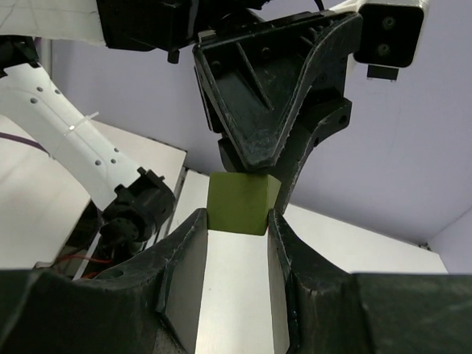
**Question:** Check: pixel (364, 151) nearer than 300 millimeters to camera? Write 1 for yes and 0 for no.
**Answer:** 0

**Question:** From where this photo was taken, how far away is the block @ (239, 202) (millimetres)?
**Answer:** 147 millimeters

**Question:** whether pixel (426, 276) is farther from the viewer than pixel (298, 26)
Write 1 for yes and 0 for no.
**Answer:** 0

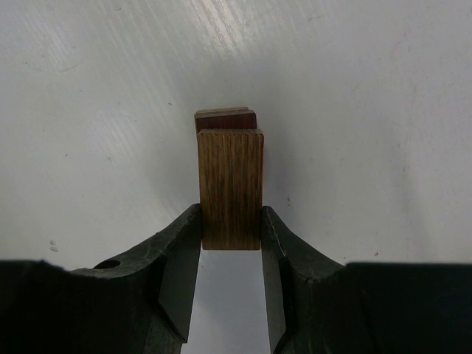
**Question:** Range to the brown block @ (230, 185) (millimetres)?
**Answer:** 133 millimeters

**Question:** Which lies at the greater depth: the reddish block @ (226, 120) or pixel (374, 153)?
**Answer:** pixel (374, 153)

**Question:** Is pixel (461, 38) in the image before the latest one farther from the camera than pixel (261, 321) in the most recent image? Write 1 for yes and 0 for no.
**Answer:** 1

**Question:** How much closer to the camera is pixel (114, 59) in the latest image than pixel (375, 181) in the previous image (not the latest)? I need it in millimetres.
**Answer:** 608 millimeters

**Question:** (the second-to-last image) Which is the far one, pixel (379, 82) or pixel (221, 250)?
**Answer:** pixel (379, 82)

